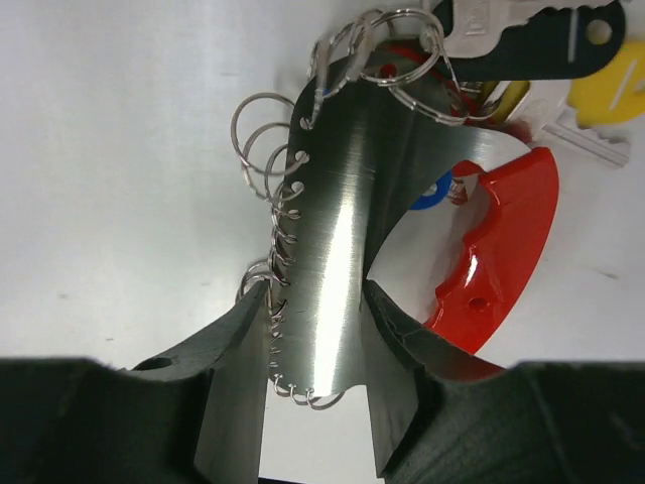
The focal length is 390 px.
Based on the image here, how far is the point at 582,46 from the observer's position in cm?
9.8

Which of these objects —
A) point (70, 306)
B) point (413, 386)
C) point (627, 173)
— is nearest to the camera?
point (413, 386)

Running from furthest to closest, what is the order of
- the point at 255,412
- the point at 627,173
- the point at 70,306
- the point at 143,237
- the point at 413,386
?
the point at 70,306
the point at 143,237
the point at 627,173
the point at 255,412
the point at 413,386

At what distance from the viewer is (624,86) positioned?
0.105 metres

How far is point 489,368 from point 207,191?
106mm

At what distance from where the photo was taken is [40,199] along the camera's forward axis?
14.6cm

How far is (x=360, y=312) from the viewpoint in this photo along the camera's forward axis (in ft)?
0.490

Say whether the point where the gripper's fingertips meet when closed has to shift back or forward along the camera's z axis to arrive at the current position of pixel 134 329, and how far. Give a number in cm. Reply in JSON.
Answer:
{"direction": "forward", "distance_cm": 3.5}

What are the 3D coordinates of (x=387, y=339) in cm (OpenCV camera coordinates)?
(1.5, 2.2, 9.1)

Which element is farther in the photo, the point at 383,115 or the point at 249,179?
the point at 249,179

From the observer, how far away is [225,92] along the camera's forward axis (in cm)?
11.8

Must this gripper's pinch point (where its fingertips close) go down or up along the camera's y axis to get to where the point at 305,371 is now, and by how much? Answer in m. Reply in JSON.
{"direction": "down", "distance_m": 0.036}

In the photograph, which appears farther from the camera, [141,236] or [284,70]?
[141,236]

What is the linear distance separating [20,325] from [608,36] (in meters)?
0.254

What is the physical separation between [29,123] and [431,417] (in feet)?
0.488

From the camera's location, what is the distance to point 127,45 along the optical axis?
0.113 meters

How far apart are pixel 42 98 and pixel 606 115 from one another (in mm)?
170

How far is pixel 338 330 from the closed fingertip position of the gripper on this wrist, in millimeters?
19

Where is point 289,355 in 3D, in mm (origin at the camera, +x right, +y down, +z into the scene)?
(-13, 45, 159)

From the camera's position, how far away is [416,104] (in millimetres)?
109

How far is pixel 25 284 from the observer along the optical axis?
0.568 ft

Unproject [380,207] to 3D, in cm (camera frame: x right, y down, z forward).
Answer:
(1.9, -1.2, 12.7)

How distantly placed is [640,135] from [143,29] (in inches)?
5.83

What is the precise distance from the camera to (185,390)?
0.167 feet

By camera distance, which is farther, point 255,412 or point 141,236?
point 141,236

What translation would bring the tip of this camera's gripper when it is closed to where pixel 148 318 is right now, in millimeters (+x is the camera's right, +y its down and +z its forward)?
(-78, 17, 30)

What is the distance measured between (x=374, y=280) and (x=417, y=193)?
1.52 inches
